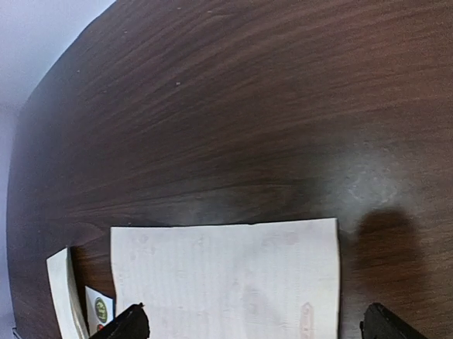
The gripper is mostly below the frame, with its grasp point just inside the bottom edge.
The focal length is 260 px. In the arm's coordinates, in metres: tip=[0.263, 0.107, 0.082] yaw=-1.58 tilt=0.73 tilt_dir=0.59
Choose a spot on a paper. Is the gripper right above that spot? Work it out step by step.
Paper: pixel (241, 297)
Spot straight below the gripper: (309, 285)
Offset right in the image ≈ -0.050 m
Offset up in the image ≈ -0.012 m
Image right, in the arm's axes = (cos(yaw), sin(yaw)) = (cos(-1.58), sin(-1.58)) = (-0.009, -1.000)
Image up, in the arm's axes = (-sin(yaw), cos(yaw)) = (1.000, -0.009)
Move = offset right × image right + offset up × image up = -0.050 × (-0.009, -1.000) + (-0.012) × (1.000, -0.009) = (-0.012, 0.050) m
Goal = tip + move = (0.263, 0.107) + (-0.012, 0.050) = (0.251, 0.157) m
Distance to move = √((-0.012)² + 0.050²) = 0.051 m
Lined up (within 0.02 m)? 0.051 ≥ 0.02, so no
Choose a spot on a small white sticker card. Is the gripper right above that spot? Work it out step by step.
Small white sticker card: pixel (98, 305)
Spot straight below the gripper: (309, 285)
Offset right in the image ≈ -0.252 m
Offset up in the image ≈ -0.060 m
Image right, in the arm's axes = (cos(yaw), sin(yaw)) = (cos(-1.58), sin(-1.58)) = (-0.009, -1.000)
Image up, in the arm's axes = (-sin(yaw), cos(yaw)) = (1.000, -0.009)
Move = offset right × image right + offset up × image up = -0.252 × (-0.009, -1.000) + (-0.060) × (1.000, -0.009) = (-0.058, 0.253) m
Goal = tip + move = (0.263, 0.107) + (-0.058, 0.253) = (0.205, 0.360) m
Distance to move = √((-0.058)² + 0.253²) = 0.260 m
Lined up (within 0.02 m)? 0.260 ≥ 0.02, so no
